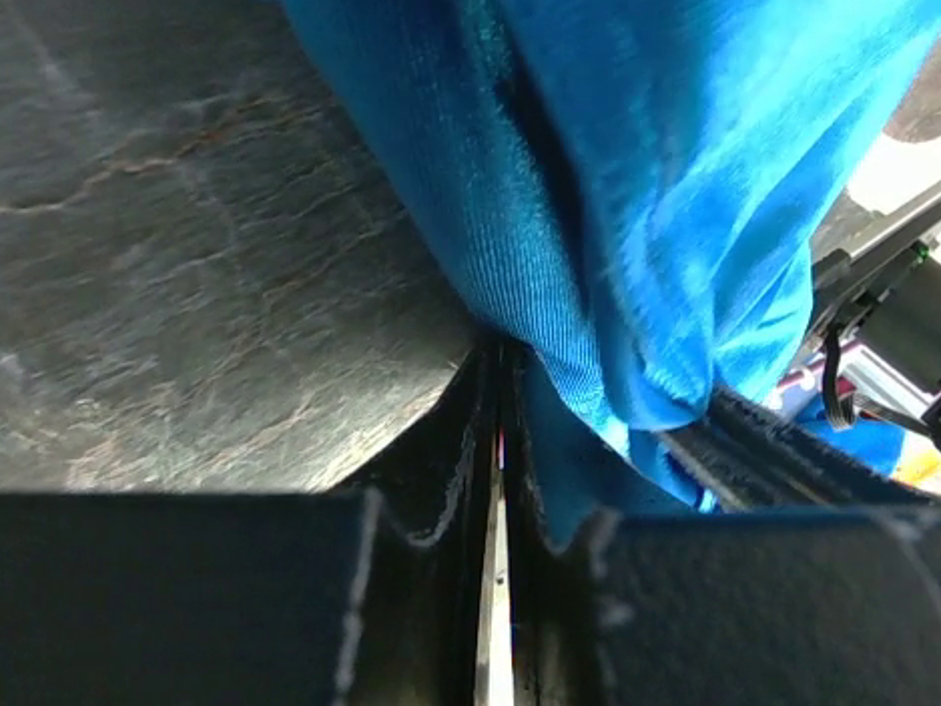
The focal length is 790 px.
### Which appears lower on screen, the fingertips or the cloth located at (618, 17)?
In the photo, the fingertips appear lower than the cloth located at (618, 17).

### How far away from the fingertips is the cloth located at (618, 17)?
It's 0.083 m.

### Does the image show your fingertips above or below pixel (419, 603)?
In the image, the fingertips are above pixel (419, 603).

